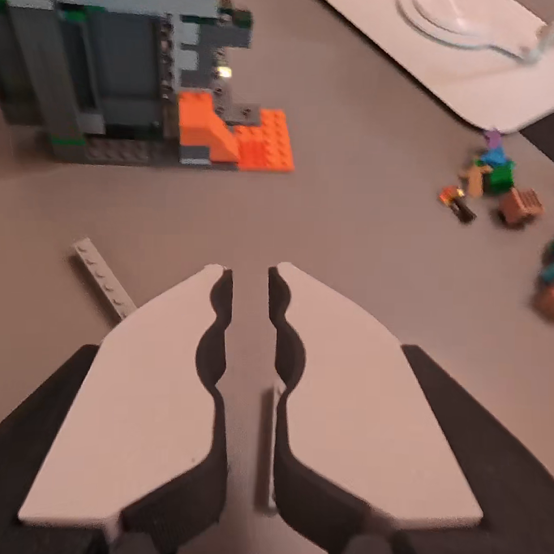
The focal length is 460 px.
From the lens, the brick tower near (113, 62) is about 8.9 inches away.
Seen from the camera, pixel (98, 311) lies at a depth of 7.9 inches.
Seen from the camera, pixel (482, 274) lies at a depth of 10.1 inches.
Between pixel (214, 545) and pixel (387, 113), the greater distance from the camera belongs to pixel (387, 113).
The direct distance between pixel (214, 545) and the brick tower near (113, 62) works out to 8.7 inches.
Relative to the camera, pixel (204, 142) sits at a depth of 9.5 inches.
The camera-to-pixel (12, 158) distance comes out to 9.2 inches.
